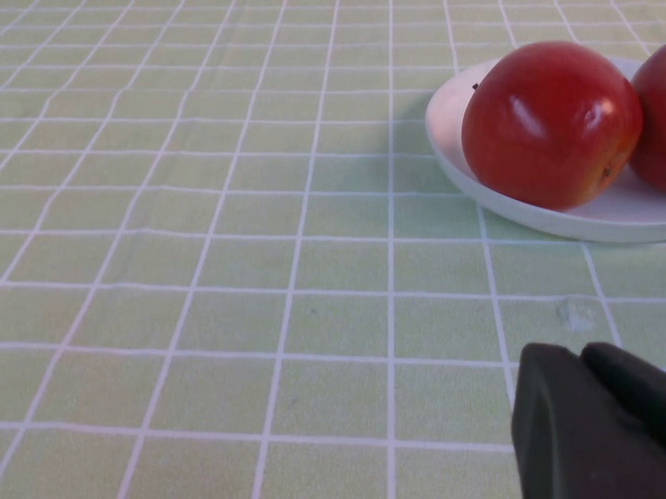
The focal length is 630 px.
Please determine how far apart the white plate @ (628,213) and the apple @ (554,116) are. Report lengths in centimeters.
They're about 8 centimeters apart.
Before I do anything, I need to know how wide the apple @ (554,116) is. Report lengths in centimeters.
Best guess: 8 centimeters.
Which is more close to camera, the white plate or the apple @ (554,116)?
Pretty sure it's the apple.
